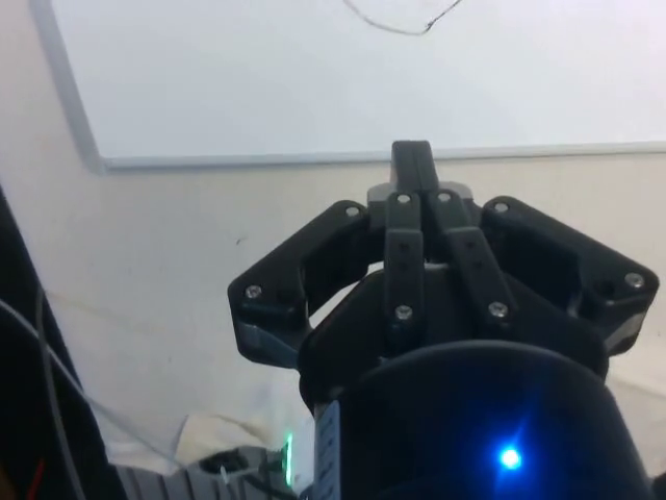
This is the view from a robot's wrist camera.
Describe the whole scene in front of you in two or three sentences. My black gripper, with its fingers closed and a blue light glowing on its body, reaches over a pale surface. Beyond it is a whiteboard with a thin dark curved line on it. At the lower left there are cables, a dark area and a small green light near some pale crumpled material.
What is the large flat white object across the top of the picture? A whiteboard
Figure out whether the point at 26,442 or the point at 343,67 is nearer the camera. the point at 343,67
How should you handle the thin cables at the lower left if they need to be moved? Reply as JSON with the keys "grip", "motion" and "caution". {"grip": "gentle pinch", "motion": "lift slowly and move aside", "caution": "do not pull hard, as they may be connected to something"}
